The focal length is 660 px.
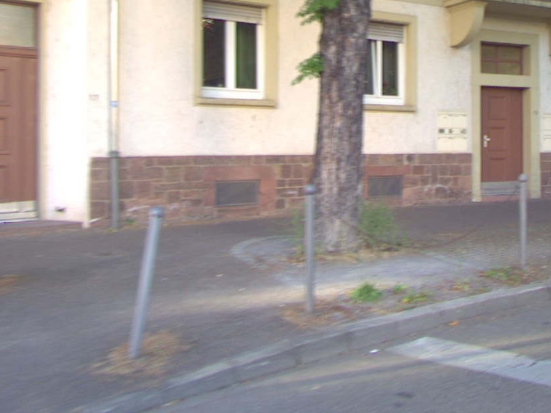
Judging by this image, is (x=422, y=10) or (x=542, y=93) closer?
(x=422, y=10)

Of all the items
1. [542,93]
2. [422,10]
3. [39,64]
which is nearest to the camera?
[39,64]

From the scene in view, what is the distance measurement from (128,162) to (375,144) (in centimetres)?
460

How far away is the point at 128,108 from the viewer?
975 cm

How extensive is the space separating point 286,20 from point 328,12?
12.5 ft

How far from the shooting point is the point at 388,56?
41.9 ft

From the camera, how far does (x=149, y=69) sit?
32.4ft

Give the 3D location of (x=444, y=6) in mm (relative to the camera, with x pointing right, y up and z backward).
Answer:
(3330, 3766, -12453)

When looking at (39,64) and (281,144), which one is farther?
(281,144)

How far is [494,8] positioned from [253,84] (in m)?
5.41

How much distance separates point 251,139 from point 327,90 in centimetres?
357

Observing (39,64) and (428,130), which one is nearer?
(39,64)

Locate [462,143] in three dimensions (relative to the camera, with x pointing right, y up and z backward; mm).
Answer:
(3735, 1198, -12858)

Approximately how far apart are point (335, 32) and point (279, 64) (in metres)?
3.79

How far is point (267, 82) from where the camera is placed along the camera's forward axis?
11008mm

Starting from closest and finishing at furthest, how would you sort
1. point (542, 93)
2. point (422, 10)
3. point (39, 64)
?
point (39, 64), point (422, 10), point (542, 93)

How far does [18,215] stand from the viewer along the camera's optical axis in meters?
9.75

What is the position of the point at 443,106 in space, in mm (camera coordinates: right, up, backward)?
(3303, 1885, -12629)

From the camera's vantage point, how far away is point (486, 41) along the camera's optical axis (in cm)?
1316

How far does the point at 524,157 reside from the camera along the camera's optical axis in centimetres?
1382

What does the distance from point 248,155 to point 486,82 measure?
555 centimetres

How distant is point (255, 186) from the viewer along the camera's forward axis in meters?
11.0

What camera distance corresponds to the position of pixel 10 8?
946 cm
